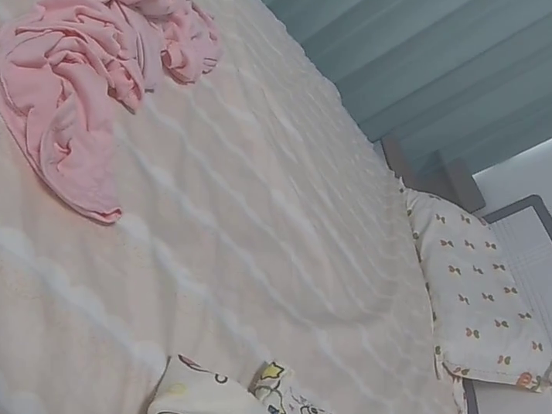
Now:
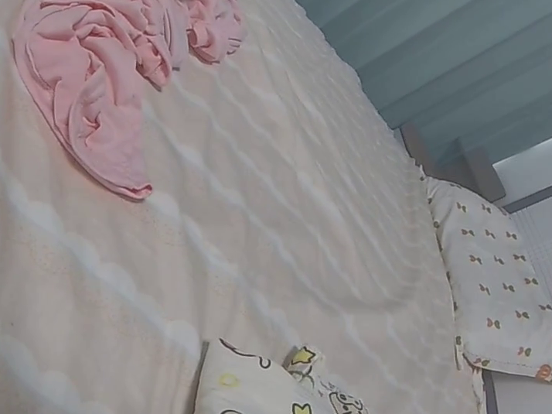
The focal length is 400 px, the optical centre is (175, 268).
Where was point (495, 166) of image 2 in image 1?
[475, 177]
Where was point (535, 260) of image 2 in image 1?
[514, 269]
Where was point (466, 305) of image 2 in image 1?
[445, 315]
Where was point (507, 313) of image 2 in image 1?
[486, 323]
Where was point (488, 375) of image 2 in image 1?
[469, 384]
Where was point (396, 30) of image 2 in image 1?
[376, 44]
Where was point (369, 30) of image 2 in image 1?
[351, 42]
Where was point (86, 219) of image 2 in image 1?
[56, 243]
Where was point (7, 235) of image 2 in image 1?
out of view
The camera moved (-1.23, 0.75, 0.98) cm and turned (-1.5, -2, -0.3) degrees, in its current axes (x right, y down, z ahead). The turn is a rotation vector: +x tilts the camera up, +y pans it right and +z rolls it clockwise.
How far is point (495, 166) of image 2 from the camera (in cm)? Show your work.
Match in image 1: (475, 177)
Lens distortion: too large to triangulate
Estimated depth ≈ 141.0 cm
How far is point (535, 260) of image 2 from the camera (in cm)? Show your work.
Match in image 1: (514, 269)
Lens distortion: too large to triangulate
Estimated depth ≈ 104.1 cm
